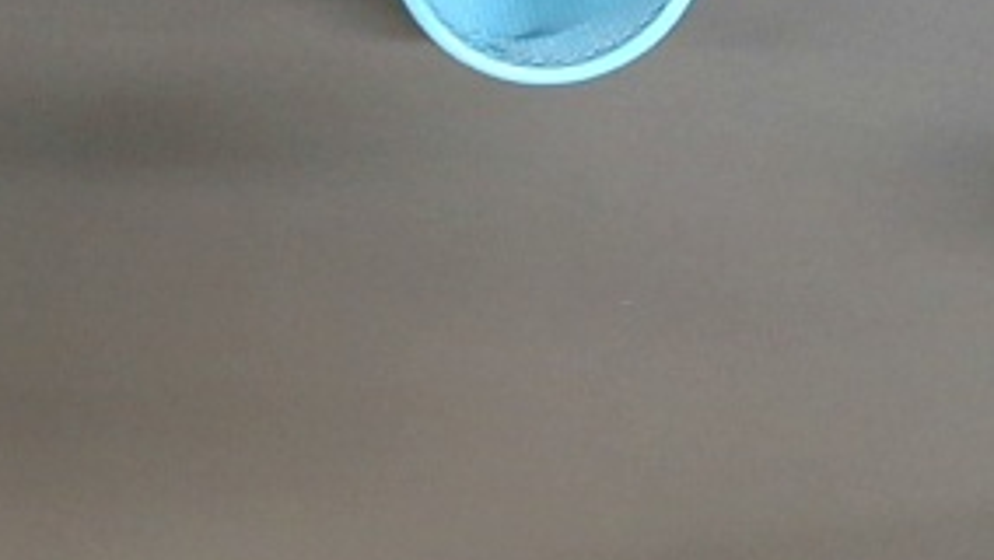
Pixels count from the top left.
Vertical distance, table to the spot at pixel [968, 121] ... 0.0 inches.
